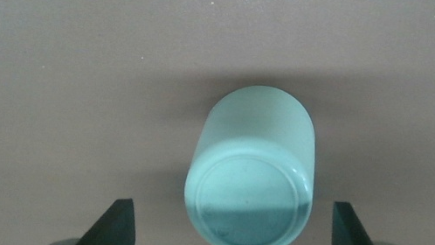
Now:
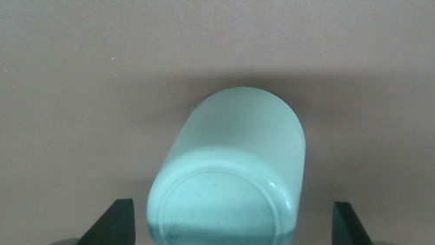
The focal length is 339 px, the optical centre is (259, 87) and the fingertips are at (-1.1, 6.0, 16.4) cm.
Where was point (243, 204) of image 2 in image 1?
[268, 185]
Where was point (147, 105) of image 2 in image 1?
[172, 101]
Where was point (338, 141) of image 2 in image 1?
[344, 135]
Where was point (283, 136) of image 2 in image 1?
[300, 130]
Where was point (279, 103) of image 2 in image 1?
[293, 101]
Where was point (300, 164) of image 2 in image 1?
[312, 154]
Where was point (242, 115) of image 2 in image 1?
[263, 110]
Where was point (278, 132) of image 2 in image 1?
[296, 126]
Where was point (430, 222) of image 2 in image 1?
[426, 212]
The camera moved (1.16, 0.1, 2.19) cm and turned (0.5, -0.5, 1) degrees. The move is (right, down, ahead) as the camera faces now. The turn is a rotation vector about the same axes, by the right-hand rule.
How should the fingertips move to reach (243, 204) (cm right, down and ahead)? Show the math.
Match in image 1: (268, 185)
Lens distortion: small
Corrected for the turn = (268, 185) rotated by (-0.5, 0.5, -1) degrees = (273, 188)
Shift in x = 273 - 243 = 30 px
Pixels from centre = 273 - 259 = 14 px
Depth = (focal length * move right - pixels from centre * move ahead) / shift = (339 * 1.16 - 14 * 2.19) / 30 = (393.24 - 30.66) / 30 = 362.58 / 30 = 12.1 cm
Right of the camera = (x - centre x) * depth / focal length = (243 - 259) * 12.1 / 339 = -0.6 cm
Down from the camera = (y - centre y) * depth / focal length = (204 - 87) * 12.1 / 339 = 4.2 cm
Offset = (right, down, depth) - fingertips = (-0.6, 4.2, 12.1) - (-1.1, 6.0, 16.4) = (0.5, -1.8, -4.3) cm
Between the fingers? no
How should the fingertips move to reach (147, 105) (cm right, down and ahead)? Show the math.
Match in image 1: (172, 101)
Lens distortion: small
Corrected for the turn = (172, 101) rotated by (-0.5, 0.5, -1) degrees = (175, 105)
Shift in x = 175 - 147 = 28 px
Pixels from centre = 175 - 259 = -84 px
Depth = (focal length * move right - pixels from centre * move ahead) / shift = (339 * 1.16 - (-84) * 2.19) / 28 = (393.24 - (-183.96)) / 28 = 577.2 / 28 = 20.6 cm
Right of the camera = (x - centre x) * depth / focal length = (147 - 259) * 20.6 / 339 = -6.8 cm
Down from the camera = (y - centre y) * depth / focal length = (105 - 87) * 20.6 / 339 = 1.1 cm
Offset = (right, down, depth) - fingertips = (-6.8, 1.1, 20.6) - (-1.1, 6.0, 16.4) = (-5.7, -4.9, 4.2) cm
Between the fingers? no
